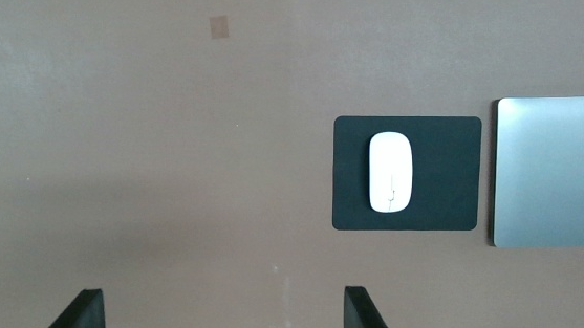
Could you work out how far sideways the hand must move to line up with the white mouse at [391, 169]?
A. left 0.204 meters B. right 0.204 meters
B. right 0.204 meters
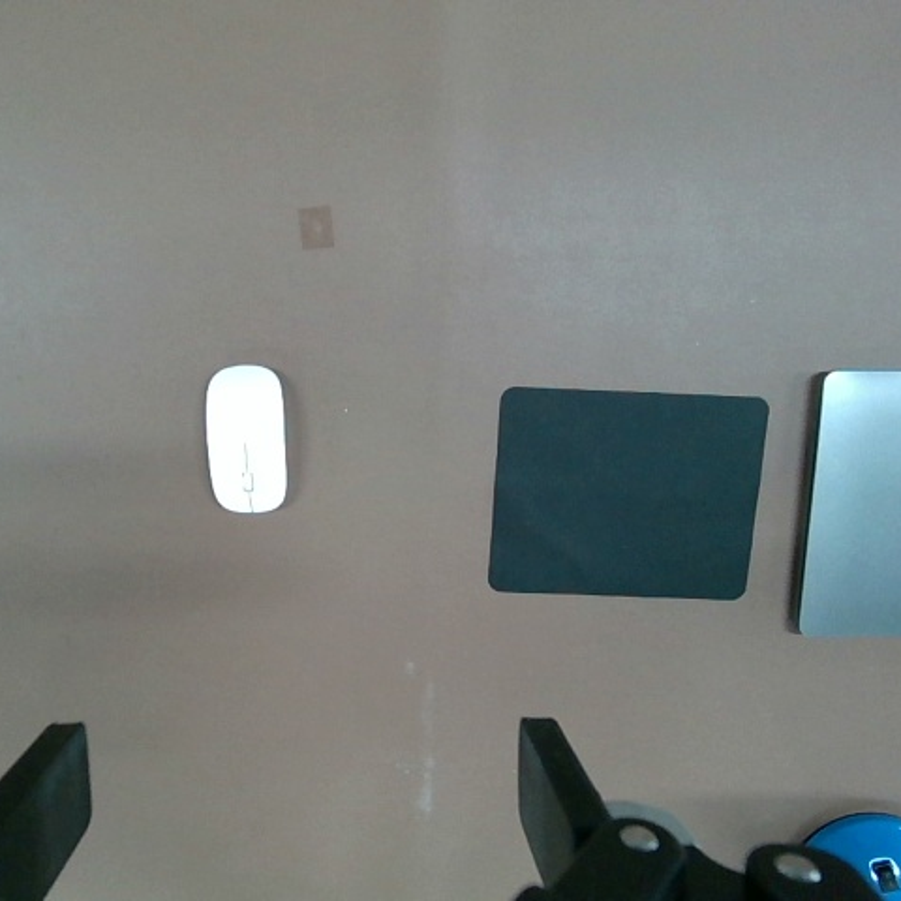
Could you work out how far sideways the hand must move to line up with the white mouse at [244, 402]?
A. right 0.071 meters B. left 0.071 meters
B. left 0.071 meters
